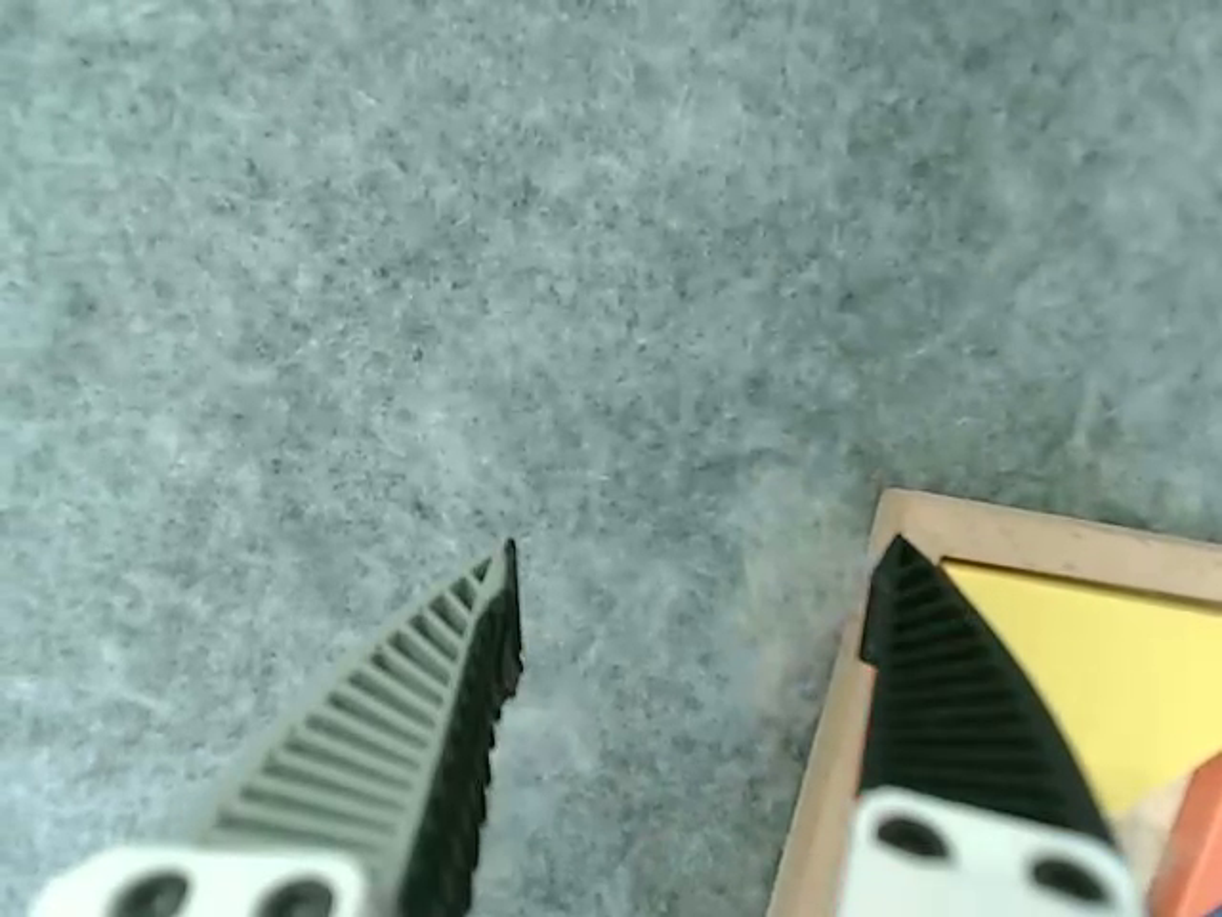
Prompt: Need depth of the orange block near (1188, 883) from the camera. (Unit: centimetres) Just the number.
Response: 18.1

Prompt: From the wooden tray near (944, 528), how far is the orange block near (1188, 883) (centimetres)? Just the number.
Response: 10.0

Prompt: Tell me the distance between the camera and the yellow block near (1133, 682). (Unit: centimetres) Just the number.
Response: 17.1

